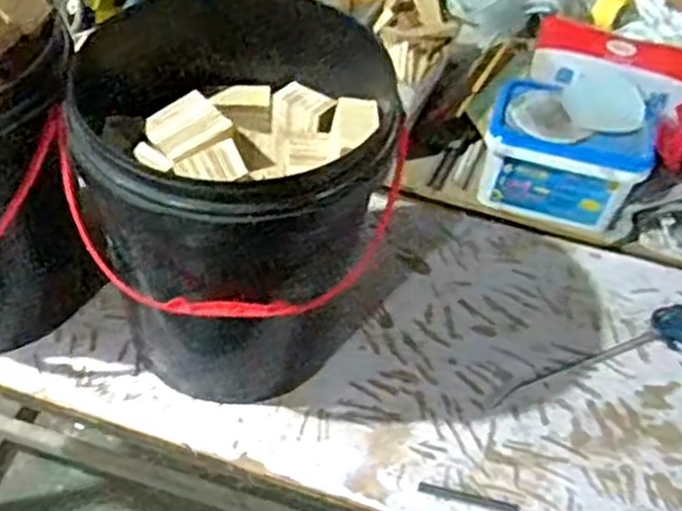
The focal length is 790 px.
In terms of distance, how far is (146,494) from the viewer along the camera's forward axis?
178.5 centimetres

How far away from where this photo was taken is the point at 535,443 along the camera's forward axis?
1007 millimetres

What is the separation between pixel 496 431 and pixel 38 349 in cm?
62.5

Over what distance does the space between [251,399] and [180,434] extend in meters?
0.10

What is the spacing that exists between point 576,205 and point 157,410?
0.71 meters

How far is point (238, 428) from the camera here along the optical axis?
0.98 metres

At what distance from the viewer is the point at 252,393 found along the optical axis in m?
1.00

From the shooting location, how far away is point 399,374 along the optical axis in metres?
1.07

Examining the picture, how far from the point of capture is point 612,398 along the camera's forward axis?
1.08 metres

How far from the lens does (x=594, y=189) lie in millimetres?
1246

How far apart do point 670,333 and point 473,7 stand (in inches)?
30.50

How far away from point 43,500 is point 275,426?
3.588ft

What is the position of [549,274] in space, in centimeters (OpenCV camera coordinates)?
(30.6, 3.6, 124.7)

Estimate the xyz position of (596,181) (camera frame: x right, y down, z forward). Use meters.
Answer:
(0.363, -0.099, 1.235)

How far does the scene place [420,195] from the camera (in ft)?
4.34

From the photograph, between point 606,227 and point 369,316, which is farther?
point 606,227

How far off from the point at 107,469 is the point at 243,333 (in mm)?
950

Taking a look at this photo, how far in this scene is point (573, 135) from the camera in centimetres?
127.3

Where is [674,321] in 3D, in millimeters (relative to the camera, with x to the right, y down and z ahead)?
(461, 100, 1180)
